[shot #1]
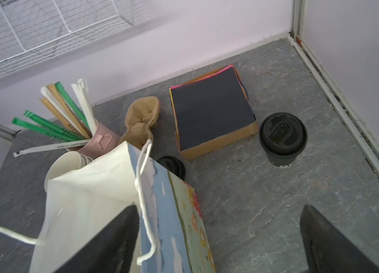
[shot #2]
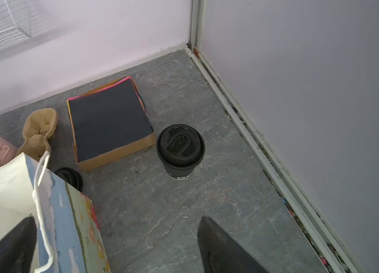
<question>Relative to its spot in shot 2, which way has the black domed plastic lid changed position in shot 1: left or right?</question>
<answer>right</answer>
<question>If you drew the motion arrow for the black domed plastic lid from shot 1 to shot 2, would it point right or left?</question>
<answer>left</answer>
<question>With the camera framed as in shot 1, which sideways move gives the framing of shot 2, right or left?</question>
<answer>right</answer>
